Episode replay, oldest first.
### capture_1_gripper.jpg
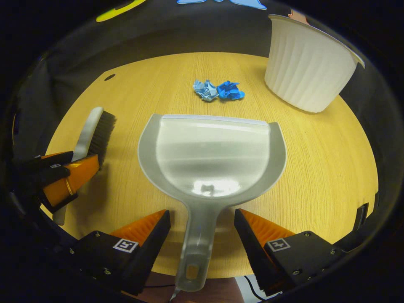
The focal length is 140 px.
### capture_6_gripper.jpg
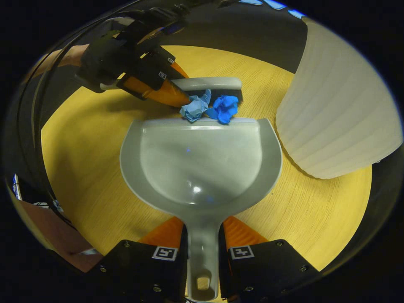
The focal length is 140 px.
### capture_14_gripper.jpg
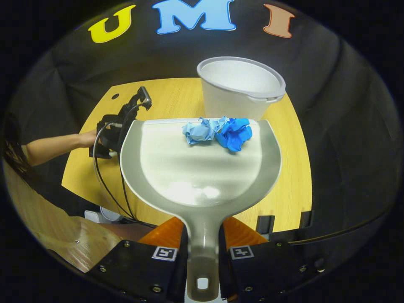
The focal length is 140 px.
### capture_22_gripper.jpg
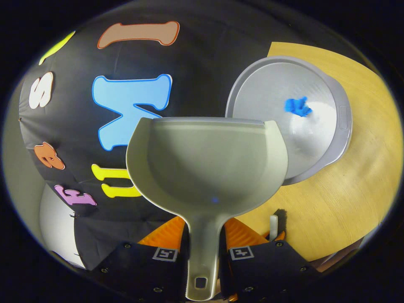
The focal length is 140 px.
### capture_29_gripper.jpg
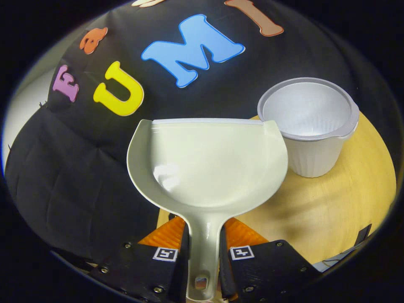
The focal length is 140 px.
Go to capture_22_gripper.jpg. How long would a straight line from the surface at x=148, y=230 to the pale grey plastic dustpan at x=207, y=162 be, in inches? 39.3
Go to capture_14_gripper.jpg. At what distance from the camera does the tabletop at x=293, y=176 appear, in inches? 13.9
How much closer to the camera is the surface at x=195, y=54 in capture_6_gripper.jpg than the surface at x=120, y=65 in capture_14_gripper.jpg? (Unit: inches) 3.6
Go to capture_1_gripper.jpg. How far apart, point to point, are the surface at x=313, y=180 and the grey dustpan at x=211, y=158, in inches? 7.6
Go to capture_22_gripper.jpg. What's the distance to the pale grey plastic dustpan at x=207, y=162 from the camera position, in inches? 6.8
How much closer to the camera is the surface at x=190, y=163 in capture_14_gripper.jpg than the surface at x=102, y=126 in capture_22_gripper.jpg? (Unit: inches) 10.9
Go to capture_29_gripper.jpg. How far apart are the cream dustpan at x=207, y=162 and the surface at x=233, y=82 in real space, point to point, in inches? 20.5
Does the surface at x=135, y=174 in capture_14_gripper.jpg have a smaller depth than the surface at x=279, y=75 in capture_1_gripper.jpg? Yes.
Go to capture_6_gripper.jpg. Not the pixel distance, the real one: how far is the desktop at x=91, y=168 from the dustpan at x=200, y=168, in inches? 8.5
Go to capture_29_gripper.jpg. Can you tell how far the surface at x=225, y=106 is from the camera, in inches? 23.5
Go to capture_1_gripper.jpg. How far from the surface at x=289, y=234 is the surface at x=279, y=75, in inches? 12.4
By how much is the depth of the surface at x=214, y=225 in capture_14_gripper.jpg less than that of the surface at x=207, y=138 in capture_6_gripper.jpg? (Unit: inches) 3.4
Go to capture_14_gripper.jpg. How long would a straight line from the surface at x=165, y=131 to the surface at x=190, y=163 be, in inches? 2.6
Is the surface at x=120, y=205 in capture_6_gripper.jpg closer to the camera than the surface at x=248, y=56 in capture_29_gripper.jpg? Yes.
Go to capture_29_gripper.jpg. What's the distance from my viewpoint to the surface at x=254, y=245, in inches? 2.6
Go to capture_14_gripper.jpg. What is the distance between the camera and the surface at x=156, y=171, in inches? 6.7
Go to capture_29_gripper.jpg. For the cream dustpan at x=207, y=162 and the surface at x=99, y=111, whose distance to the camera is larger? surface at x=99, y=111
